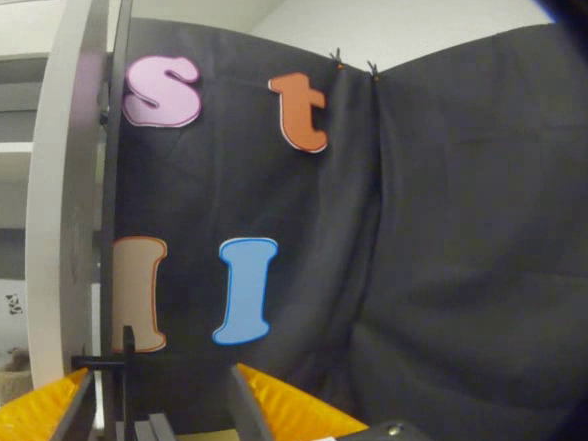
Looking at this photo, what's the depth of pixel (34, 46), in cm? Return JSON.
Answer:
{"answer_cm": 26.9}
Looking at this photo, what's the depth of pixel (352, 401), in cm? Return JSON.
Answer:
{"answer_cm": 88.9}
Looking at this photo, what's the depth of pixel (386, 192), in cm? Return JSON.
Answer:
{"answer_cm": 96.9}
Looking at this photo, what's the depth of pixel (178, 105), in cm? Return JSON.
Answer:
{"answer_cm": 66.9}
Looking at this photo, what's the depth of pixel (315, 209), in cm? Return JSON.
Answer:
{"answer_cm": 86.8}
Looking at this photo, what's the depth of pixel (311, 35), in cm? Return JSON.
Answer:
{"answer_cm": 164.5}
